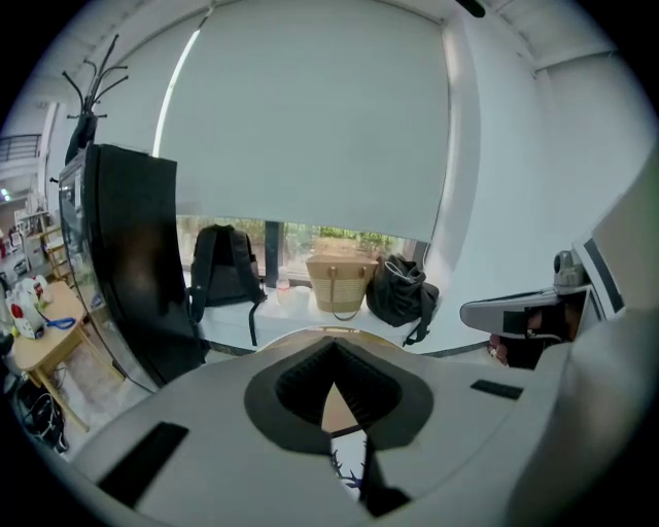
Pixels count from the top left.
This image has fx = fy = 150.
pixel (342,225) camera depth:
73 centimeters.
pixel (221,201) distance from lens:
64 centimeters.
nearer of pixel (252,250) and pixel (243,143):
Pixel (243,143).
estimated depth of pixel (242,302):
66 centimeters.
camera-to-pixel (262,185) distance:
64 centimeters.
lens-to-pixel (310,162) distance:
63 centimeters.
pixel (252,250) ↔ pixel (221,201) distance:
32 centimeters.
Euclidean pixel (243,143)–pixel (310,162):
34 centimeters.
